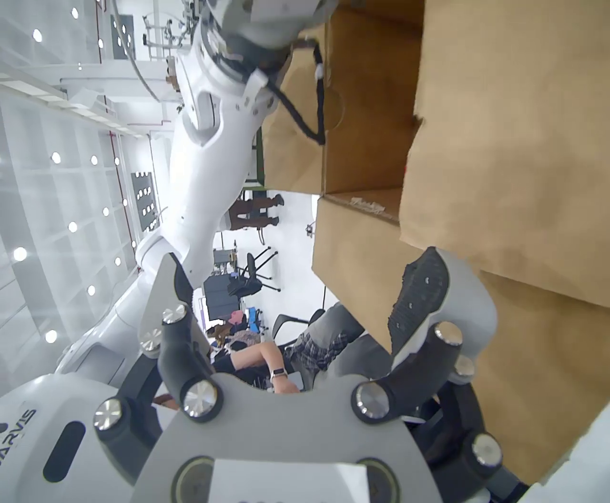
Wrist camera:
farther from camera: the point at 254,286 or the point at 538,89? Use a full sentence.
Of the point at 254,286 and the point at 538,89, the one sitting further away is the point at 254,286.
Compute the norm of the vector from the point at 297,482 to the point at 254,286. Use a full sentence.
The segment joining the point at 297,482 and the point at 254,286 has a length of 354.5 cm.
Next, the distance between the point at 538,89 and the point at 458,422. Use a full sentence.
The 3D distance between the point at 538,89 and the point at 458,422 comes to 14.0 cm.
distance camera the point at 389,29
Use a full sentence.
The distance from the camera to the point at 389,29 is 29.2 cm.
